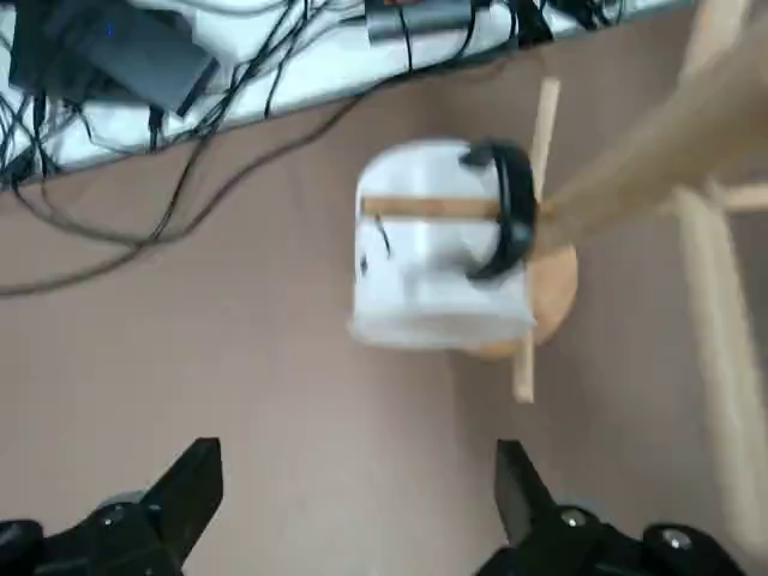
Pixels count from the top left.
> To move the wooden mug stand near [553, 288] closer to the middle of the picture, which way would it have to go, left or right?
Left.
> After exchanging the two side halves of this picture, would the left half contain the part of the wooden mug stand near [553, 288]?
Yes.
